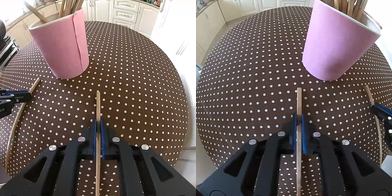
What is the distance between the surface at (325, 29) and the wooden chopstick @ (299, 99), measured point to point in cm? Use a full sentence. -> The segment joining the surface at (325, 29) and the wooden chopstick @ (299, 99) has a length of 9.5 centimeters.
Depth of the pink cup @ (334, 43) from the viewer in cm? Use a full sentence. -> Looking through the camera, the pink cup @ (334, 43) is about 7.5 centimeters away.
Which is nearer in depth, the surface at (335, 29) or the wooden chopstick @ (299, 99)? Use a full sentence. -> Out of the surface at (335, 29) and the wooden chopstick @ (299, 99), closest to the camera is the surface at (335, 29).
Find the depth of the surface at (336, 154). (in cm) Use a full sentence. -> In camera coordinates, the surface at (336, 154) has a depth of 6.4 centimeters.
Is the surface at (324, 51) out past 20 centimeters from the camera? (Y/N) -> N.
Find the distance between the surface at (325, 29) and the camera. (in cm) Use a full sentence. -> The distance from the camera to the surface at (325, 29) is 6.8 centimeters.
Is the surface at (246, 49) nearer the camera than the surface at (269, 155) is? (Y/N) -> N.
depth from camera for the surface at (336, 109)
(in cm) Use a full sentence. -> The photo places the surface at (336, 109) at a depth of 13.5 centimeters.
